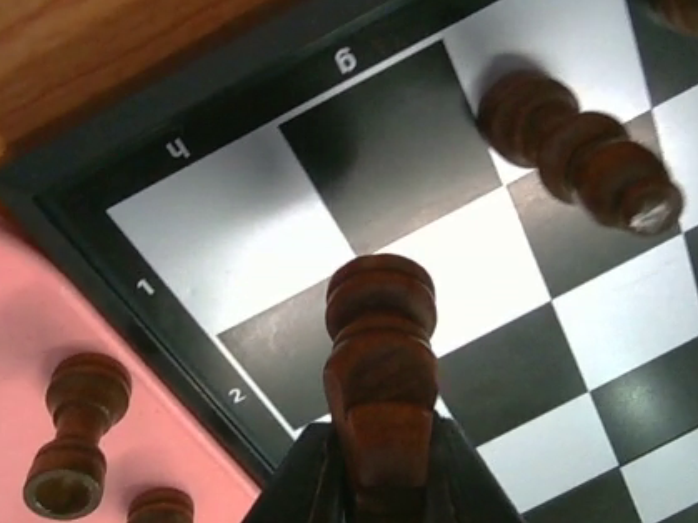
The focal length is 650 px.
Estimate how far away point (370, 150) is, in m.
0.116
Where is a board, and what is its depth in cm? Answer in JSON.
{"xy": [690, 398], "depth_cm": 16.5}
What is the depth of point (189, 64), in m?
0.104
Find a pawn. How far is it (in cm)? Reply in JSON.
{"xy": [87, 395], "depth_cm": 13.2}
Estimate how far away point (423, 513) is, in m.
0.078
